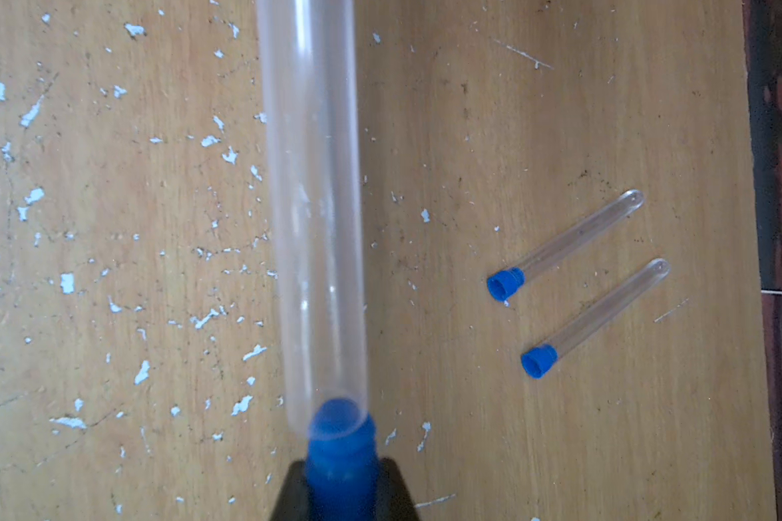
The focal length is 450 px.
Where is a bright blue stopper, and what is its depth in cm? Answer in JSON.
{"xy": [339, 498], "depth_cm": 8.3}
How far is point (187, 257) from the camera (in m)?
0.216
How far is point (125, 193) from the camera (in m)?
0.207
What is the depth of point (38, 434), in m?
0.188
